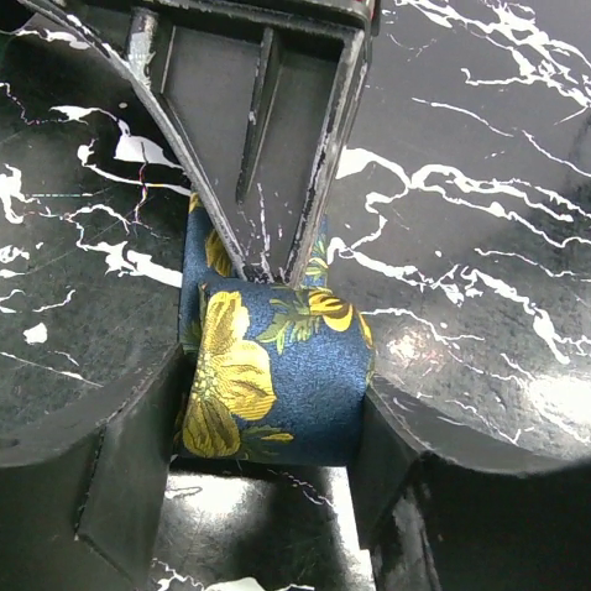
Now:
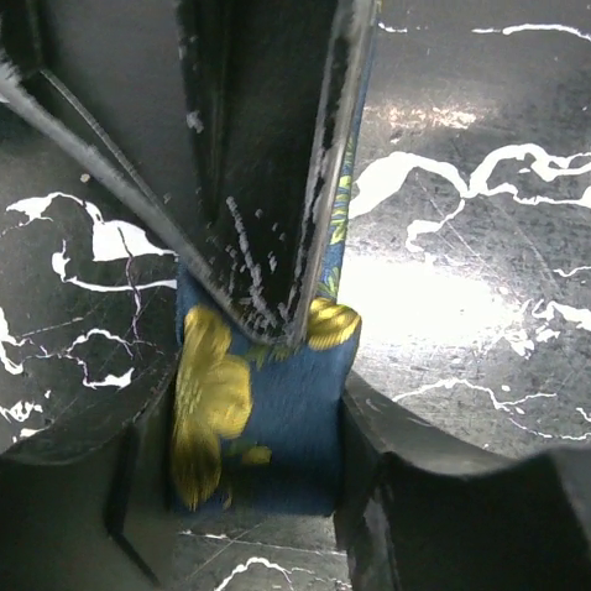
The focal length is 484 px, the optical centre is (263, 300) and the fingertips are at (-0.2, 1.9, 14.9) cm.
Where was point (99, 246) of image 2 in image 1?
[122, 150]
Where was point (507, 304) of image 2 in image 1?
[441, 263]
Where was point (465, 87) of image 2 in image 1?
[407, 126]
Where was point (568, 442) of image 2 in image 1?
[496, 380]
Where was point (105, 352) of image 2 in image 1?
[104, 224]
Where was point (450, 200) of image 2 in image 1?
[398, 186]
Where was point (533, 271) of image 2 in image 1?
[459, 245]
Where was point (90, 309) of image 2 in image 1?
[100, 190]
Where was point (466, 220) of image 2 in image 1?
[409, 201]
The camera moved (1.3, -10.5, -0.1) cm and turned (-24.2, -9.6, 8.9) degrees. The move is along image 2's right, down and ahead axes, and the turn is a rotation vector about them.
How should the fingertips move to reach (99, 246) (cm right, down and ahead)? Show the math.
Same point in image 1: (122, 150)
Lens distortion: small
Corrected for the turn = (122, 150) rotated by (24.2, 9.6, -8.9) degrees = (140, -86)
Disparity in y = -86 − 246 = -332 px
Pixels from centre = -86 − 300 = -386 px
Depth = (focal length × move down − pixels from centre × move ahead) / disparity = (484 × (-10.5) − (-386) × (-0.1)) / (-332) = (-5082 − 38.6) / (-332) = -5120.6 / (-332) = 15.4 cm
Right of the camera = (x − centre x) × depth / focal length = (99 − 263) × 15.4 / 484 = -5.2 cm
Down from the camera = (y − centre y) × depth / focal length = (246 − 300) × 15.4 / 484 = -1.7 cm
From the fingertips = (right, down, depth) − fingertips = (-5.2, -1.7, 15.4) − (-0.2, 1.9, 14.9) = (-5.0, -3.6, 0.5) cm
Would the fingertips close on that exact spot? no
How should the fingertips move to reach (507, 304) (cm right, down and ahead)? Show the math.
Same point in image 1: (441, 263)
Lens distortion: small
Corrected for the turn = (441, 263) rotated by (24.2, 9.6, -8.9) degrees = (550, -22)
Disparity in y = -22 − 304 = -326 px
Pixels from centre = -22 − 300 = -322 px
Depth = (focal length × move down − pixels from centre × move ahead) / disparity = (484 × (-10.5) − (-322) × (-0.1)) / (-326) = (-5082 − 32.2) / (-326) = -5114.2 / (-326) = 15.7 cm
Right of the camera = (x − centre x) × depth / focal length = (507 − 263) × 15.7 / 484 = 7.9 cm
Down from the camera = (y − centre y) × depth / focal length = (304 − 300) × 15.7 / 484 = 0.1 cm
From the fingertips = (right, down, depth) − fingertips = (7.9, 0.1, 15.7) − (-0.2, 1.9, 14.9) = (8.1, -1.8, 0.8) cm
Would the fingertips close on that exact spot? no
